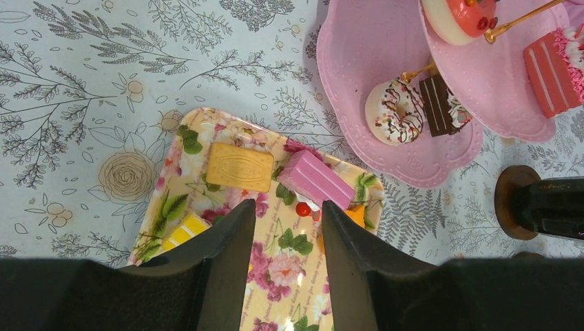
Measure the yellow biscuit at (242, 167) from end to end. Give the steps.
True span ≈ 5.5 cm
Edge pixels: (208, 162), (271, 172)
Span in the image = sqrt((271 - 208)^2 + (172 - 162)^2) = 64 px
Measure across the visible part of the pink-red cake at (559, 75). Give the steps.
True span ≈ 7.3 cm
Edge pixels: (552, 32), (565, 110)
Span in the image = sqrt((565 - 552)^2 + (110 - 32)^2) = 79 px
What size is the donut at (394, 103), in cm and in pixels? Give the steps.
True span ≈ 6.5 cm
Edge pixels: (384, 83), (405, 143)
Span in the image = sqrt((405 - 384)^2 + (143 - 83)^2) = 64 px
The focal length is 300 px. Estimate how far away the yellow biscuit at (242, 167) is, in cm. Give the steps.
Depth = focal length * true span / span in the image = 300 * 5.5 / 64 = 25.8 cm
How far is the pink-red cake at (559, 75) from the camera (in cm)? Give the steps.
Depth = focal length * true span / span in the image = 300 * 7.3 / 79 = 27.7 cm
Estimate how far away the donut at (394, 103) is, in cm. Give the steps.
Depth = focal length * true span / span in the image = 300 * 6.5 / 64 = 30.5 cm
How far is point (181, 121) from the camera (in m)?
0.232
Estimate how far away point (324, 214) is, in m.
0.132
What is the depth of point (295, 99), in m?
0.294
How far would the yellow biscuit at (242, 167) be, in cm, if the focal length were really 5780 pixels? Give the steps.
Depth = focal length * true span / span in the image = 5780 * 5.5 / 64 = 496.7 cm
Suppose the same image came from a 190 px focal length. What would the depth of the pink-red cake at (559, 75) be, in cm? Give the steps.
Depth = focal length * true span / span in the image = 190 * 7.3 / 79 = 17.6 cm
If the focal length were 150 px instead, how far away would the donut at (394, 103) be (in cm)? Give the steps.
Depth = focal length * true span / span in the image = 150 * 6.5 / 64 = 15.2 cm
